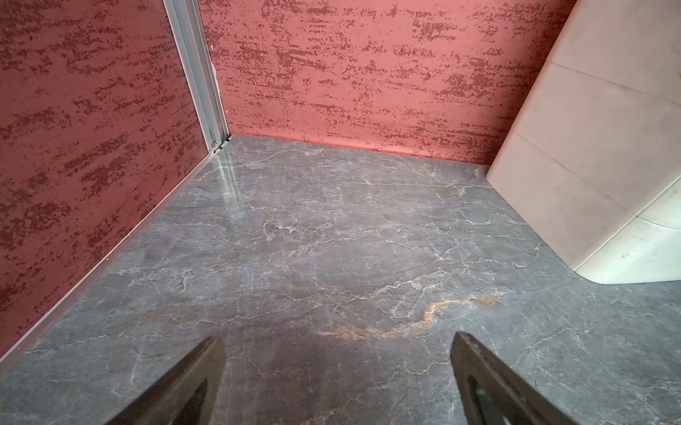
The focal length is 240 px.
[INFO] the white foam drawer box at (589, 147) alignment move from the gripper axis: 0.250 m to the right, 0.034 m up
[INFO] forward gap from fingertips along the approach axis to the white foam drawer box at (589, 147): 0.176 m
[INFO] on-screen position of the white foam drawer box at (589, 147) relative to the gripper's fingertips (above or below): above
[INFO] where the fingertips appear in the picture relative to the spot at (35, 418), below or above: above
